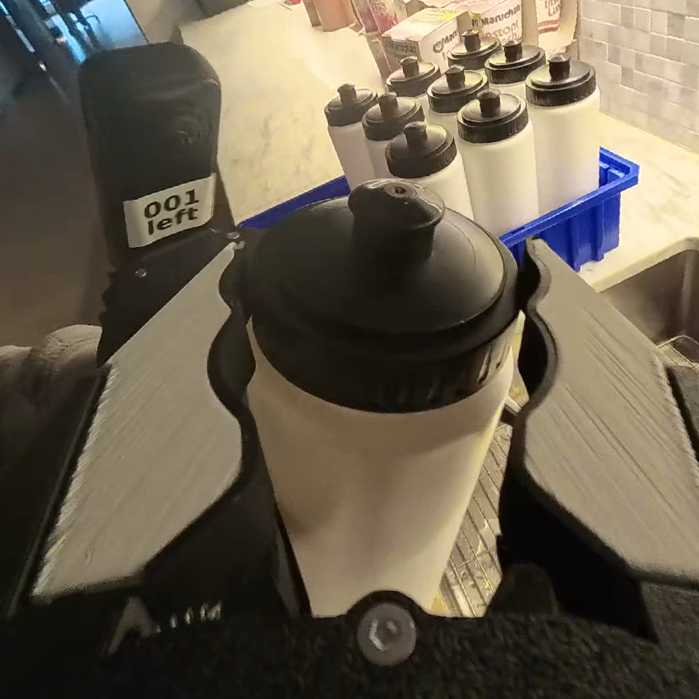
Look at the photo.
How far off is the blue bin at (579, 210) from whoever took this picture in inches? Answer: 19.8 in
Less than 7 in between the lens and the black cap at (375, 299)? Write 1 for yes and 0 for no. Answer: 1
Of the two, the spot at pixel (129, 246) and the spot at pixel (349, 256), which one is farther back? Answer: the spot at pixel (129, 246)
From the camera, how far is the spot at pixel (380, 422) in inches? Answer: 4.8 in
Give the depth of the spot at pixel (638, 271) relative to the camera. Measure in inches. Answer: 22.2 in
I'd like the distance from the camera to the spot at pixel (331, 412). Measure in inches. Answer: 4.8 in
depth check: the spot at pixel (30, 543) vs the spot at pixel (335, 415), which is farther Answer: the spot at pixel (335, 415)
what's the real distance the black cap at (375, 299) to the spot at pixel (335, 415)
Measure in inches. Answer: 1.1 in
